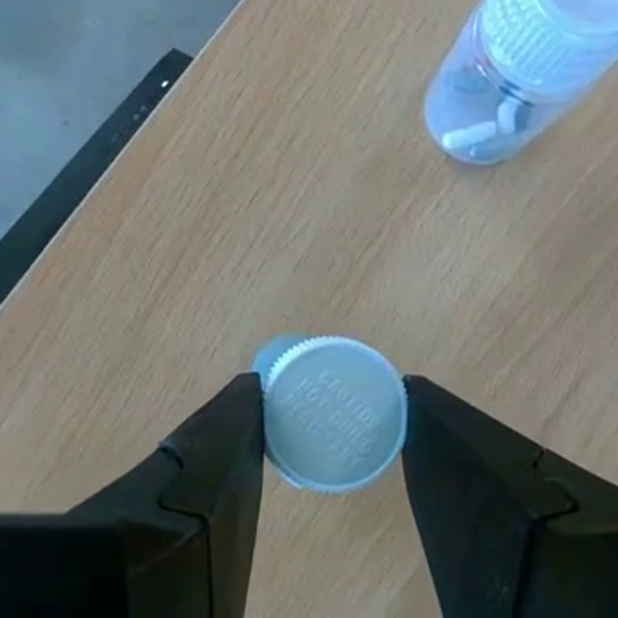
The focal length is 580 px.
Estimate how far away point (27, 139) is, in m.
1.125
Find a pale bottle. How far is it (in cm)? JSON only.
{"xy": [533, 61], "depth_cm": 12.2}
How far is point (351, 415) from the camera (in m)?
0.096
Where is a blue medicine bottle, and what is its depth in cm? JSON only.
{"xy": [330, 420], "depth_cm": 9.6}
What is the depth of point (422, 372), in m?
0.160
